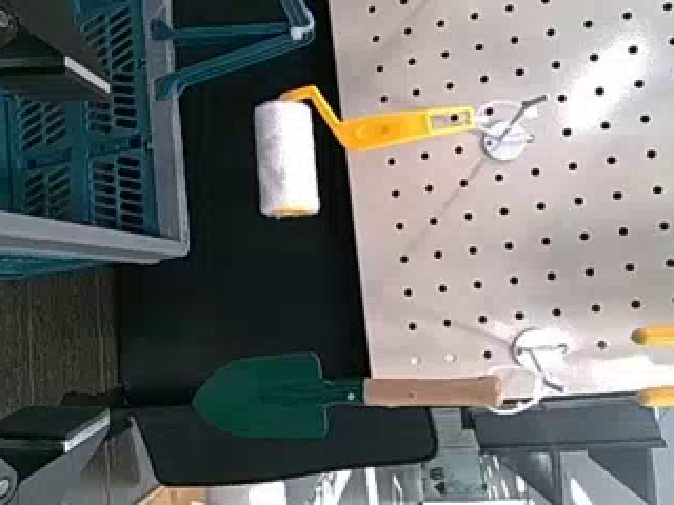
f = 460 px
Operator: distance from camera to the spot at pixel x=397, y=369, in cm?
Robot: About 39.2 centimeters
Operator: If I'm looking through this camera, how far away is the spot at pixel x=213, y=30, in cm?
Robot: About 33.2 centimeters
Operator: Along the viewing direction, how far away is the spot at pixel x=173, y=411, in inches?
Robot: About 17.2 inches
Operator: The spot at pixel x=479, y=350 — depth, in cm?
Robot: About 38.0 centimeters
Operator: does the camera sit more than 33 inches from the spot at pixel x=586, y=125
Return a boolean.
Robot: False
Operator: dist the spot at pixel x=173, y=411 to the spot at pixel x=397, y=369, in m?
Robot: About 0.221 meters
